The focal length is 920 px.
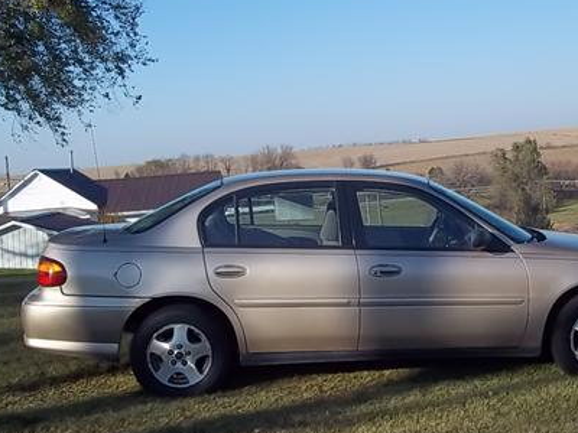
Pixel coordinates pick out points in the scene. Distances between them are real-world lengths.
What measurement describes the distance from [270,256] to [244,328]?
491 millimetres

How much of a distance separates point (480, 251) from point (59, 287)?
274 cm

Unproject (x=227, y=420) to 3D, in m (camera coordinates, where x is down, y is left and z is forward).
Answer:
(1.16, 0.35, 5.25)

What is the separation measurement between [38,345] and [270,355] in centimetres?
153

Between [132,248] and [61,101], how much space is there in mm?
6041

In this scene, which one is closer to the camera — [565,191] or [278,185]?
[278,185]

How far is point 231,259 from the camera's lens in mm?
5966

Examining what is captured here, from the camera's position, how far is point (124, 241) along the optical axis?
20.1 feet

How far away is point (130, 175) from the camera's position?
1920 centimetres

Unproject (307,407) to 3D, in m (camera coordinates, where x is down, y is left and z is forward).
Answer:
(1.14, -0.11, 5.47)

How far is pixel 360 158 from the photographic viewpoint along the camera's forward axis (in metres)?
13.8

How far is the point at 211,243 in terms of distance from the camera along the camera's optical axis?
6049 mm

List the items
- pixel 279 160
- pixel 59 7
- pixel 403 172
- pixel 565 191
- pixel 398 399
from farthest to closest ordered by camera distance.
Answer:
pixel 565 191
pixel 279 160
pixel 59 7
pixel 403 172
pixel 398 399

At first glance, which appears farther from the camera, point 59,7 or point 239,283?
point 59,7

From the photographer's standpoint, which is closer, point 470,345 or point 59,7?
point 470,345

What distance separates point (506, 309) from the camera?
5.88 metres

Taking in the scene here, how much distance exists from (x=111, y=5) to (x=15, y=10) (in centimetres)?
126

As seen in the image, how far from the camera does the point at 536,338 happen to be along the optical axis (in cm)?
594

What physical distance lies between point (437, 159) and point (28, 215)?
1462 centimetres

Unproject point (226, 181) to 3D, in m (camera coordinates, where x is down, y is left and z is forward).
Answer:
(-0.24, 0.43, 6.36)

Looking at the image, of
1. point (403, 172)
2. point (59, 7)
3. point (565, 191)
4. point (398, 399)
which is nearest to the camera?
point (398, 399)

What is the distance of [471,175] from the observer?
1546cm

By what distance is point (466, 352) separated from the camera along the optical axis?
19.6 ft
